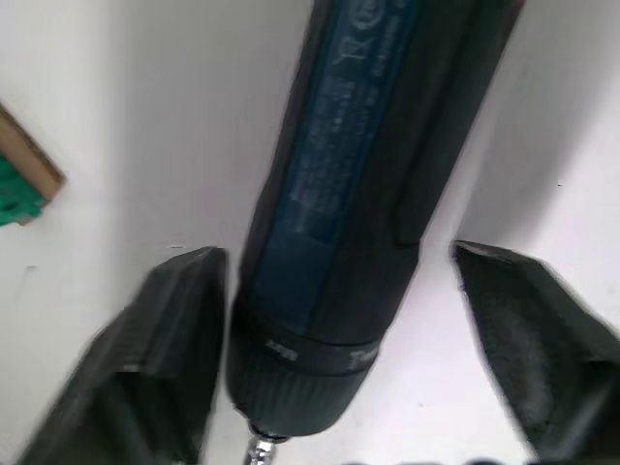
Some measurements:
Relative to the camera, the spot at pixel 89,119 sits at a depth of 4.0 inches.
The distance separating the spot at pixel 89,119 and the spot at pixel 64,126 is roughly 0.4 inches.
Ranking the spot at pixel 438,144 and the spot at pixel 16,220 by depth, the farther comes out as the spot at pixel 16,220.
